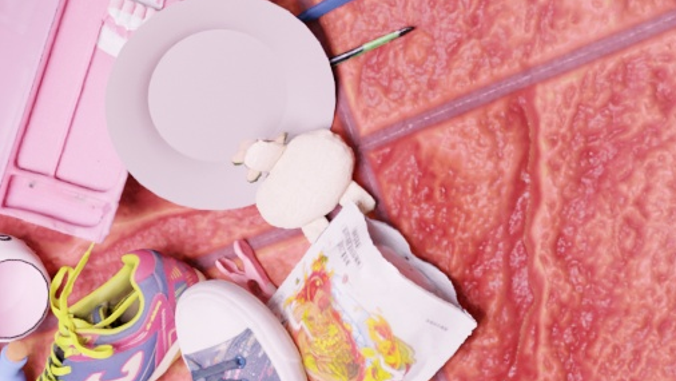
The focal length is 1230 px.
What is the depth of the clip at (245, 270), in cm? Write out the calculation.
Endpoints: (224, 256), (266, 302)
Actual span ≈ 5.0 cm
Apparent span = √((266 - 224)² + (302 - 256)²) = 62 px
Depth = focal length · actual span / apparent span = 1230 · 5.0 / 62 = 99.2 cm
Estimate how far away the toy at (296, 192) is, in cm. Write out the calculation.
Endpoints: (261, 139), (313, 242)
Actual span ≈ 8.7 cm
Apparent span = √((313 - 261)² + (242 - 139)²) = 115 px
Depth = focal length · actual span / apparent span = 1230 · 8.7 / 115 = 93.1 cm
